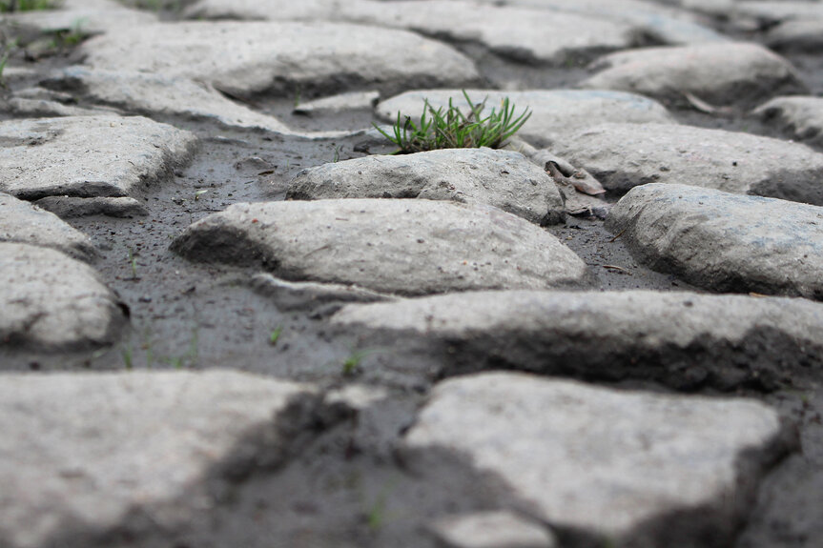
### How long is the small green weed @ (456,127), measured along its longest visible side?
I'd guess 9.4 cm.

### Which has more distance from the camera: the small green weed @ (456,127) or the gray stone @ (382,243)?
The small green weed.

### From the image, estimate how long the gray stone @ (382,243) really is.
20.3 cm or so.

